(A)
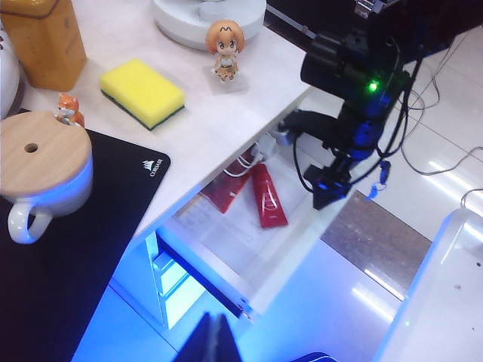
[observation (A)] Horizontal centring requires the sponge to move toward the right.
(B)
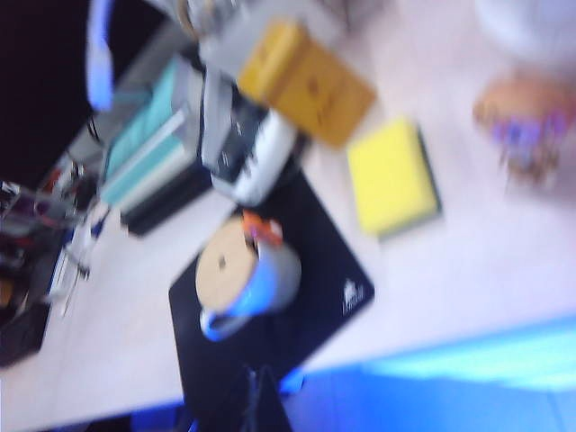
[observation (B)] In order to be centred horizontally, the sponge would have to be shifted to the left.
